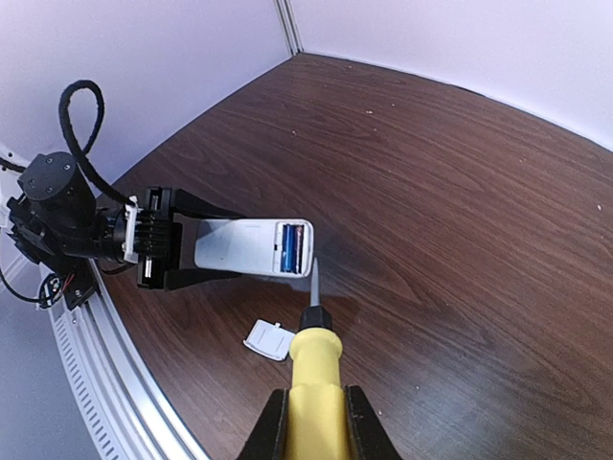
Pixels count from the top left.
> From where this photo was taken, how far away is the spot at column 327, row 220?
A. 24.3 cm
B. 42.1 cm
B
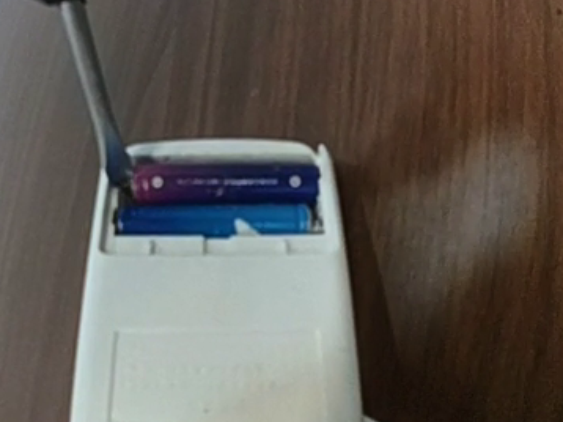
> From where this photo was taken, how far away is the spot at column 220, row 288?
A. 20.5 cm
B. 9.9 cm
B
